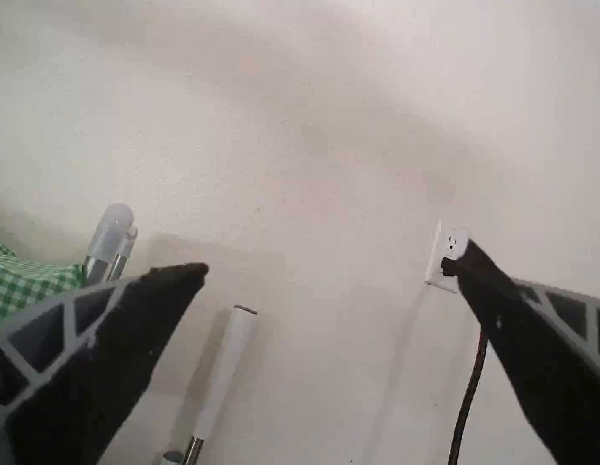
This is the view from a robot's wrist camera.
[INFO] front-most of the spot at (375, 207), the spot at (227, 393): The spot at (227, 393).
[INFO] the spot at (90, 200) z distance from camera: 50.7cm.
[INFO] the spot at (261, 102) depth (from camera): 59.4cm.
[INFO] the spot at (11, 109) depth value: 48.0cm.
